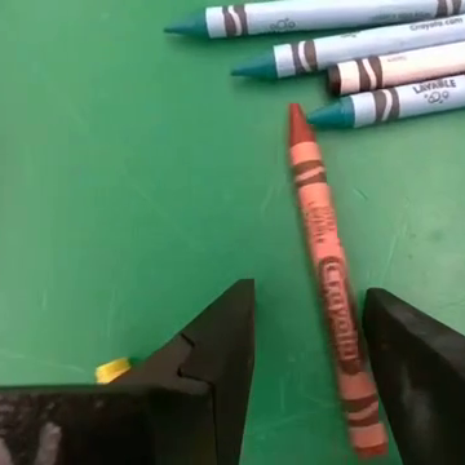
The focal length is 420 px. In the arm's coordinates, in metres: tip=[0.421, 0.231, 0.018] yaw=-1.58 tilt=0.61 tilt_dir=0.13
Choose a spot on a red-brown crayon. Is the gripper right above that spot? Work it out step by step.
Red-brown crayon: at (327, 278)
Where the gripper would land: (319, 305)
Gap right in the picture ≈ 0.003 m
Gap up in the picture ≈ 0.006 m
Picture right, in the arm's axes = (cos(yaw), sin(yaw)) = (cos(-1.58), sin(-1.58)) = (-0.009, -1.000)
Picture up, in the arm's axes = (-sin(yaw), cos(yaw)) = (1.000, -0.009)
Move = gap right × picture right + gap up × picture up = 0.003 × (-0.009, -1.000) + 0.006 × (1.000, -0.009) = (0.006, -0.003) m
Goal = tip + move = (0.421, 0.231) + (0.006, -0.003) = (0.427, 0.228) m
Length of the move = √(0.006² + (-0.003)²) = 0.007 m
Lined up (within 0.02 m)? 0.007 < 0.02, so yes
